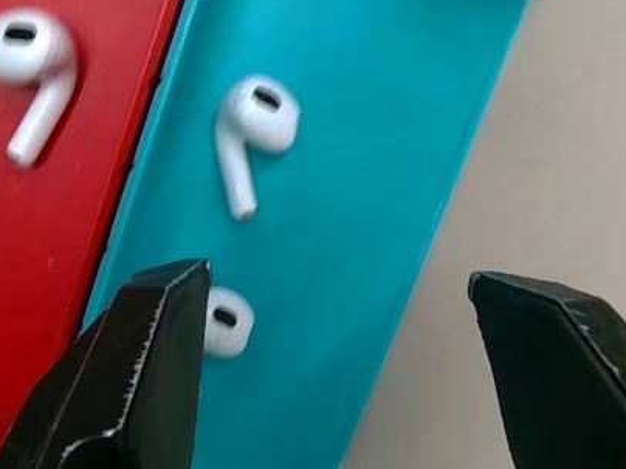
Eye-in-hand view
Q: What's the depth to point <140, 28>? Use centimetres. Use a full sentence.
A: Along the camera's viewing axis, point <140, 28> is 12.6 cm out.
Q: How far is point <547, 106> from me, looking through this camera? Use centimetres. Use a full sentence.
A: Looking through the camera, point <547, 106> is about 14.5 cm away.
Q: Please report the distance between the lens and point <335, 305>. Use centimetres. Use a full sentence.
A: From the viewpoint of this photo, point <335, 305> is 14.3 cm away.
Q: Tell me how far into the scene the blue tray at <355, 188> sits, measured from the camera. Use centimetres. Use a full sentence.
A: From where the picture was taken, the blue tray at <355, 188> is about 14.0 cm away.
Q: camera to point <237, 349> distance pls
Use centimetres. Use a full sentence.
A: Point <237, 349> lies at roughly 13.5 cm from the camera.
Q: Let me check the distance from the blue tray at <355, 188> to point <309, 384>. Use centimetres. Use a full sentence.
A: The segment joining the blue tray at <355, 188> and point <309, 384> has a length of 4.8 cm.
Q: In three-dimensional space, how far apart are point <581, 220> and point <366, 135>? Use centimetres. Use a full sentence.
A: Measured point to point, point <581, 220> and point <366, 135> are 5.9 cm apart.
